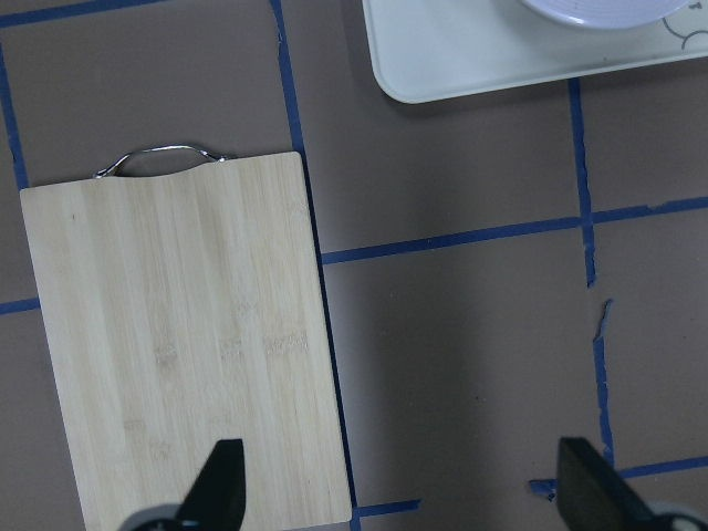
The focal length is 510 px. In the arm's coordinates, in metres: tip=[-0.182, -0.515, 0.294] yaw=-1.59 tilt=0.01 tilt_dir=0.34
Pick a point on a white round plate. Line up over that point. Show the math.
White round plate: at (615, 19)
Where the gripper would land: (372, 299)
Gap right in the image ~ 0.202 m
Gap up in the image ~ 0.235 m
Image right, in the arm's axes = (cos(yaw), sin(yaw)) = (cos(-1.59), sin(-1.59)) = (-0.019, -1.000)
Image up, in the arm's axes = (-sin(yaw), cos(yaw)) = (1.000, -0.019)
Move = gap right * image right + gap up * image up = 0.202 * (-0.019, -1.000) + 0.235 * (1.000, -0.019) = (0.231, -0.206) m
New position = tip + move = (-0.182, -0.515) + (0.231, -0.206) = (0.049, -0.721) m
Length of the move = sqrt(0.231**2 + (-0.206)**2) = 0.310 m
Lined up to begin with (within 0.02 m)? 0.310 >= 0.02, so no
